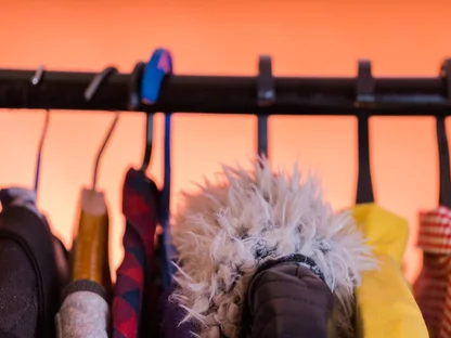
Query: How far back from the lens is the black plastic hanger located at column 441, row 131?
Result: 76.5 cm.
